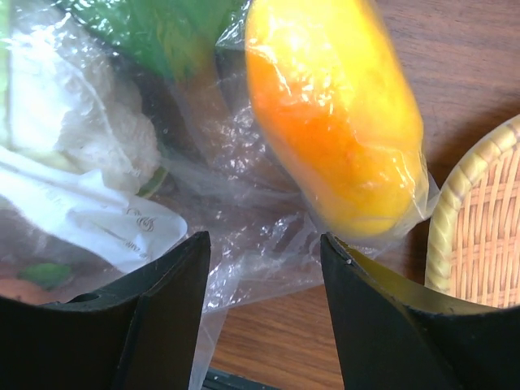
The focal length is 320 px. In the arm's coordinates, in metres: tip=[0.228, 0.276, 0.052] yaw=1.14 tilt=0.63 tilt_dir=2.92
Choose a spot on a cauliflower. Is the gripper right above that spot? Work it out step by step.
Cauliflower: at (76, 117)
Spot straight below the gripper: (273, 214)
Error right in the image ≈ -0.057 m
Error up in the image ≈ 0.055 m
Image right, in the arm's axes = (cos(yaw), sin(yaw)) = (cos(1.14), sin(1.14)) = (0.418, 0.909)
Image up, in the arm's axes = (-sin(yaw), cos(yaw)) = (-0.909, 0.418)
Move = error right · image right + error up · image up = -0.057 · (0.418, 0.909) + 0.055 · (-0.909, 0.418) = (-0.074, -0.029) m
New position = tip + move = (0.228, 0.276) + (-0.074, -0.029) = (0.154, 0.247) m
Distance to move = √((-0.074)² + (-0.029)²) = 0.079 m
Lined up (within 0.02 m)? 0.079 ≥ 0.02, so no
